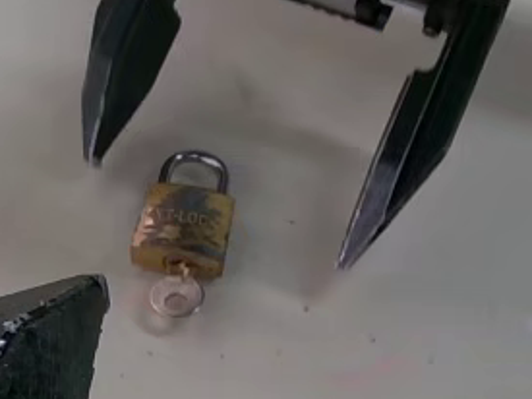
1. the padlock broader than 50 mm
Nope.
